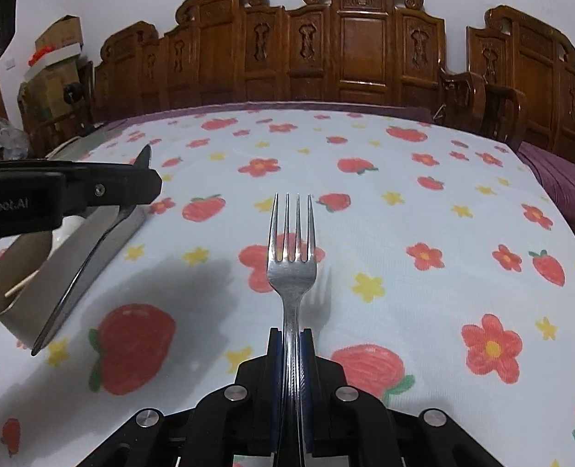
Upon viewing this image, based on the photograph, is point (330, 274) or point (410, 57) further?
point (410, 57)

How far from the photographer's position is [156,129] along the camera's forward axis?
0.632m

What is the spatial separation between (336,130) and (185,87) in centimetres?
121.5

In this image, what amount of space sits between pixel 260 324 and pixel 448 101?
96.3 centimetres

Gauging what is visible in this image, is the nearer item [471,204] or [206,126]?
[471,204]

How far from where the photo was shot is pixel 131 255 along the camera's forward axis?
0.251 metres

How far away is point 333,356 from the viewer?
0.161m

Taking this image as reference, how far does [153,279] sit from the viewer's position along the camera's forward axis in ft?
0.736

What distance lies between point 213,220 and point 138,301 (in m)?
0.114

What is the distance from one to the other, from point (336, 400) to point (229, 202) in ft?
0.869

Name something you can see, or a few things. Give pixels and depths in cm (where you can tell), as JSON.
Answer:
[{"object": "grey utensil holder", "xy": [11, 313]}, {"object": "metal fork", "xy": [292, 271], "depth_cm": 14.4}, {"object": "spoon", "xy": [146, 155], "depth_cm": 14.2}]

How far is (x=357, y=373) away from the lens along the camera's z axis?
0.150 m

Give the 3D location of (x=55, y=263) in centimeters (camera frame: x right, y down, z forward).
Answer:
(-19.8, 1.8, 18.2)

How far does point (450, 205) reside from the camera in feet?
0.927

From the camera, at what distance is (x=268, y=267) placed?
0.145 meters

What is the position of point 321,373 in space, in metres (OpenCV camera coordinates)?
(0.011, 0.046, 0.086)

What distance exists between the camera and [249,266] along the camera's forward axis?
0.746 ft

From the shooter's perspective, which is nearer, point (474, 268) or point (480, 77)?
point (474, 268)
